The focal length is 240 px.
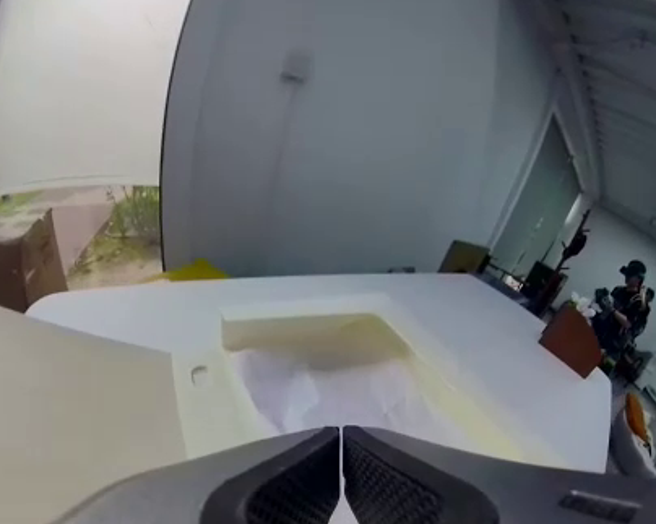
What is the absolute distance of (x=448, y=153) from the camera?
3.983ft

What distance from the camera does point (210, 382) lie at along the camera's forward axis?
21.5cm

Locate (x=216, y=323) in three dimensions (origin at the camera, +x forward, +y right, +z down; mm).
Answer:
(297, -146, 77)

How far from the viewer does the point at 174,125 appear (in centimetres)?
65.3

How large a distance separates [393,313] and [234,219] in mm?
752

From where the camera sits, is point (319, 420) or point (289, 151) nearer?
point (319, 420)

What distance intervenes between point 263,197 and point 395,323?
763 millimetres

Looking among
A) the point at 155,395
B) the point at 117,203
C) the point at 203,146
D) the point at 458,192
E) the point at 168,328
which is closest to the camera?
the point at 155,395

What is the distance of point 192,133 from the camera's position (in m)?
0.692

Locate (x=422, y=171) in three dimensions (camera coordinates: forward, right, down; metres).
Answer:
(1.198, 0.475, -0.475)

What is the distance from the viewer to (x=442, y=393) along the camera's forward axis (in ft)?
0.726

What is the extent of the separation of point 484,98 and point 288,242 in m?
1.335

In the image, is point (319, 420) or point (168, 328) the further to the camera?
point (168, 328)

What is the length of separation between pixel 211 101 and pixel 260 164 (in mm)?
260

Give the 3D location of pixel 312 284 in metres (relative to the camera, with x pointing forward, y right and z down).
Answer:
(0.456, -0.029, 0.042)

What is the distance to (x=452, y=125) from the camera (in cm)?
113.8

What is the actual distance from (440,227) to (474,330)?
1.155 metres

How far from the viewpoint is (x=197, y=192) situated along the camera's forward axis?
30.71 inches

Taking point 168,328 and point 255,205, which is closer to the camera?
point 168,328

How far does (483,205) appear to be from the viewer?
1.581m

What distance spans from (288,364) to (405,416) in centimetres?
14.5

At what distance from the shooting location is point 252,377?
0.768 feet

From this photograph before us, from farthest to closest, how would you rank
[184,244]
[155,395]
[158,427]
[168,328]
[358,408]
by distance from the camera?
1. [184,244]
2. [168,328]
3. [358,408]
4. [155,395]
5. [158,427]
